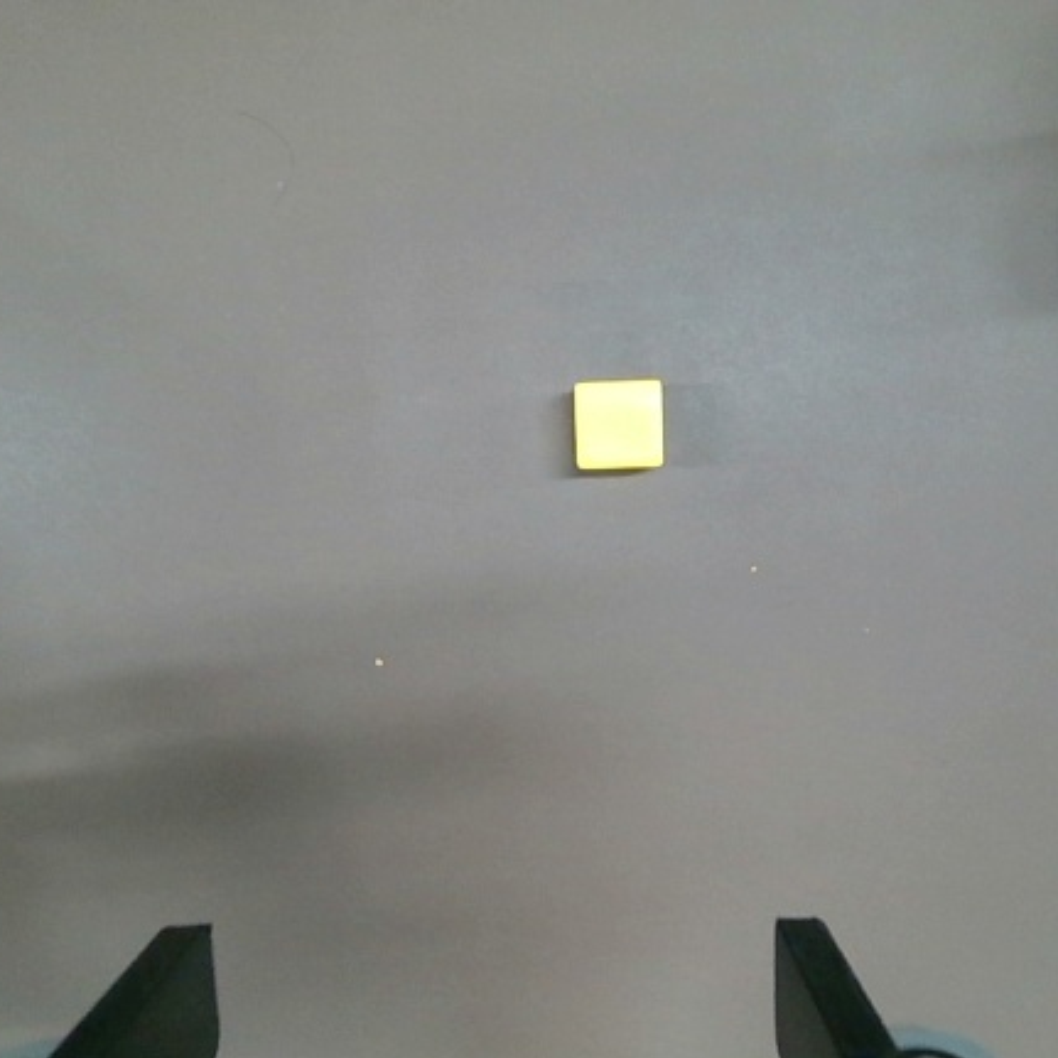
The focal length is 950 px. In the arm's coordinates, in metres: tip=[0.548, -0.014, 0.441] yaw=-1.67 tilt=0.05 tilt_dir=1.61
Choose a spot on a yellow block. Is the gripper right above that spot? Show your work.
Yellow block: pixel (619, 425)
Where the gripper would land: (569, 600)
Gap right in the image ≈ 0.030 m
Gap up in the image ≈ 0.108 m
Image right, in the arm's axes = (cos(yaw), sin(yaw)) = (cos(-1.67), sin(-1.67)) = (-0.099, -0.995)
Image up, in the arm's axes = (-sin(yaw), cos(yaw)) = (0.995, -0.099)
Move = gap right * image right + gap up * image up = 0.030 * (-0.099, -0.995) + 0.108 * (0.995, -0.099) = (0.104, -0.041) m
Goal = tip + move = (0.548, -0.014) + (0.104, -0.041) = (0.652, -0.055) m
Length of the move = sqrt(0.104^2 + (-0.041)^2) = 0.112 m
Lined up (within 0.02 m)? 0.112 >= 0.02, so no
